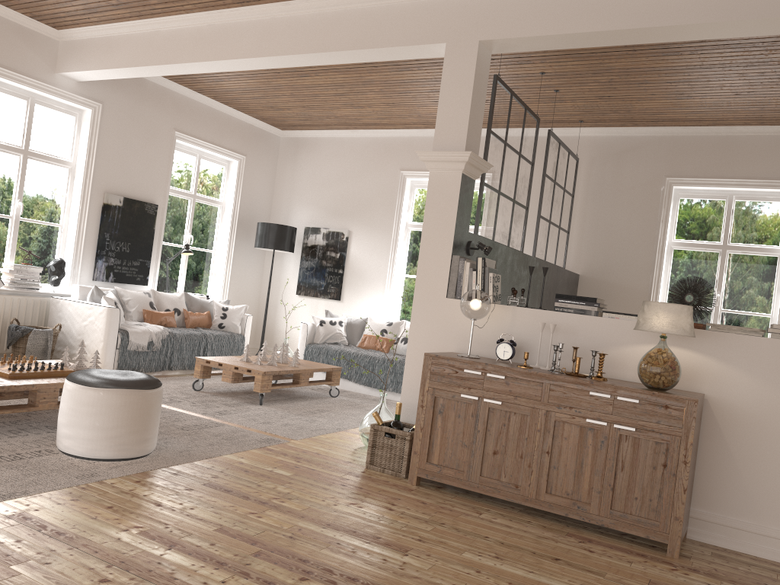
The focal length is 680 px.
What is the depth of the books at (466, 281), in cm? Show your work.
Edges: (465, 258), (458, 299)
Physical size ≈ 26.7 cm
Size in pixels = √((465 − 458)² + (299 − 258)²) = 42 px
Distance = focal length × physical size / size in pixels = 680 × 26.7 / 42 = 432.3 cm
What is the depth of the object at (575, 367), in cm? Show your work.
Edges: (561, 369), (588, 376)
Physical size ≈ 14.6 cm
Size in pixels = √((588 − 561)² + (376 − 369)²) = 28 px
Distance = focal length × physical size / size in pixels = 680 × 14.6 / 28 = 354.6 cm
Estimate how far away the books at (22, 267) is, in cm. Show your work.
Edges: (2, 265), (42, 269)
Physical size ≈ 37.7 cm
Size in pixels = √((42 − 2)² + (269 − 265)²) = 40 px
Distance = focal length × physical size / size in pixels = 680 × 37.7 / 40 = 640.9 cm
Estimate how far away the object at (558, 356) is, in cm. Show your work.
Edges: (559, 343), (556, 372)
Physical size ≈ 15.8 cm
Size in pixels = √((559 − 556)² + (372 − 343)²) = 29 px
Distance = focal length × physical size / size in pixels = 680 × 15.8 / 29 = 370.5 cm
